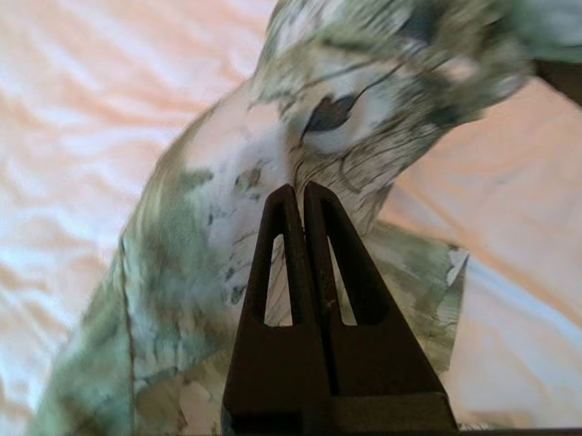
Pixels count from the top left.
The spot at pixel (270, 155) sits 0.135 m from the camera.
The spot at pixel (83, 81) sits 0.457 m from the camera.
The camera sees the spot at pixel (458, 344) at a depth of 0.397 m.
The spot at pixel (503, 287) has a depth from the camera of 0.412 m.
